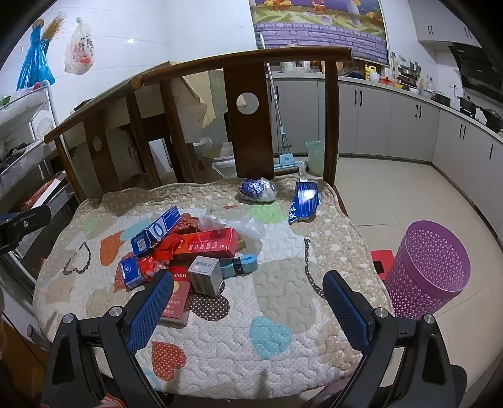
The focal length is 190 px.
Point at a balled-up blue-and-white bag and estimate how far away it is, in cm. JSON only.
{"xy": [258, 190], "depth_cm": 42.6}
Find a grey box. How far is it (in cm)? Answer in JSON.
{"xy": [206, 275], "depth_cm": 24.1}
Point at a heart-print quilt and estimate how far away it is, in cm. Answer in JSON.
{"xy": [283, 314], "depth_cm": 22.7}
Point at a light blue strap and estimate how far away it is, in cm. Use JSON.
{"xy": [242, 265], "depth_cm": 27.9}
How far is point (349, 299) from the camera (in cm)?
7.6
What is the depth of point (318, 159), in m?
1.270
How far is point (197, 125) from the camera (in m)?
0.476
